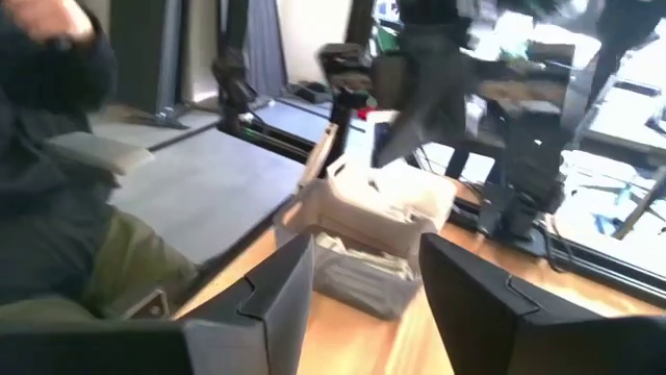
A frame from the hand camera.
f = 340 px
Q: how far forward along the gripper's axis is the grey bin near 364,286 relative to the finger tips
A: 24.0 cm
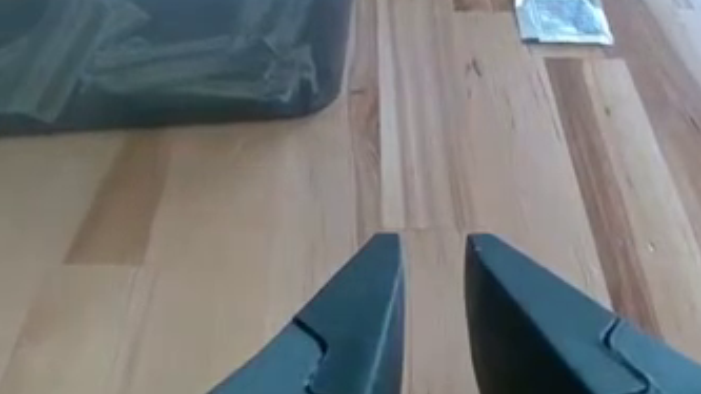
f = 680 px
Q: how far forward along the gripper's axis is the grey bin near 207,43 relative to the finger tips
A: 18.9 cm
